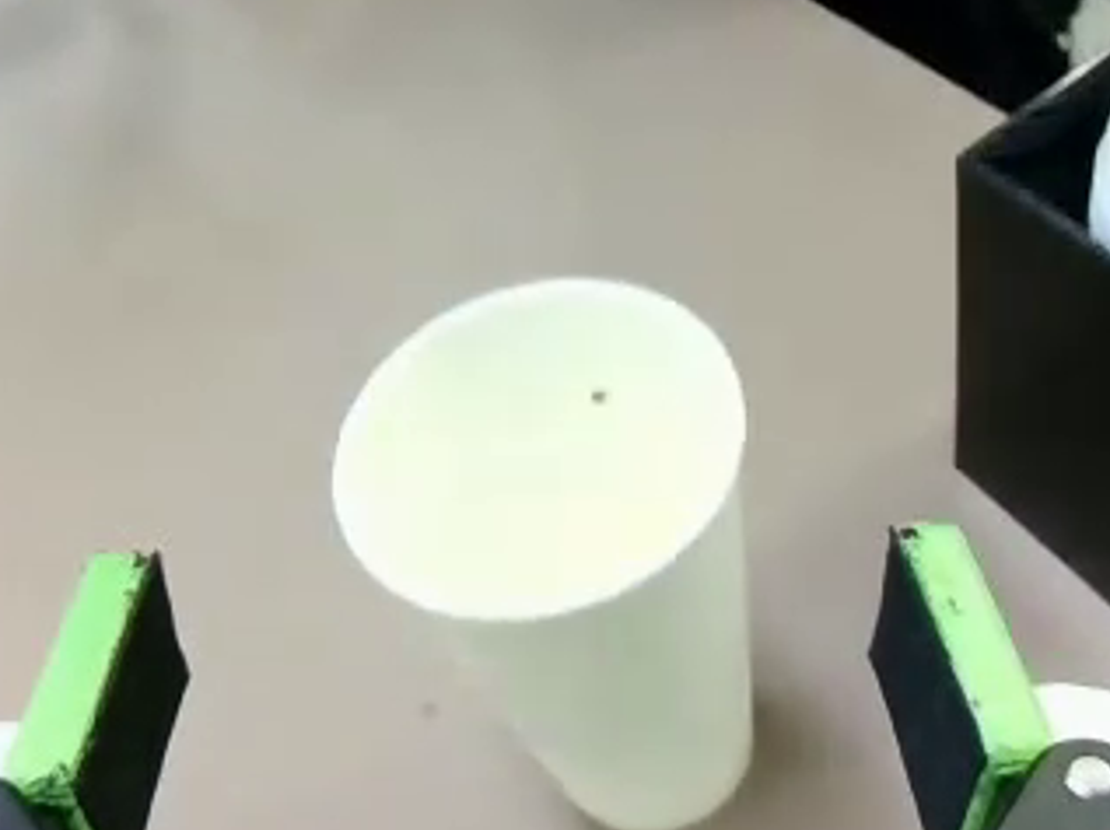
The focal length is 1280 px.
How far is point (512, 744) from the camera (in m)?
0.39
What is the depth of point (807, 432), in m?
0.44
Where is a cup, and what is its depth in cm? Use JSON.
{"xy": [540, 453], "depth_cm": 31.7}
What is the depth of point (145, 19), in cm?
79.9
